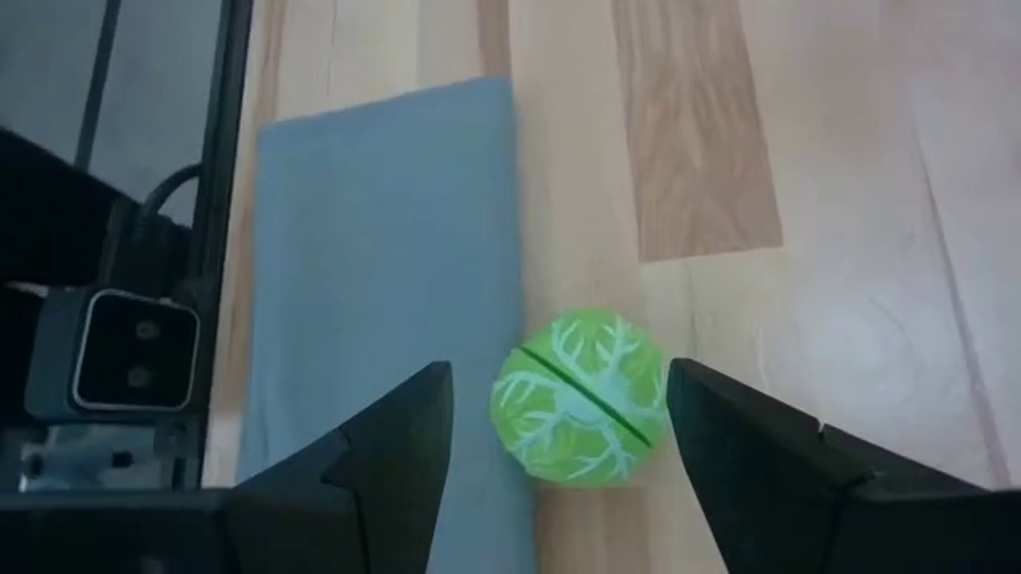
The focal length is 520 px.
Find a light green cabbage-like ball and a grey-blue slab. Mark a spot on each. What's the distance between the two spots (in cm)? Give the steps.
Light green cabbage-like ball: at (579, 389), depth ~ 13.7 cm
Grey-blue slab: at (388, 241), depth ~ 19.8 cm
Difference across the image ~ 7.9 cm
Depth difference = 19.8 - 13.7 = 6.1 cm
Total distance = sqrt(difference across the image**2 + depth difference**2) = sqrt(7.9**2 + 6.1**2) = 10.0 cm
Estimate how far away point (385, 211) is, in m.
0.201
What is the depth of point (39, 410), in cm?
17.6
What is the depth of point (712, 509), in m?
0.087
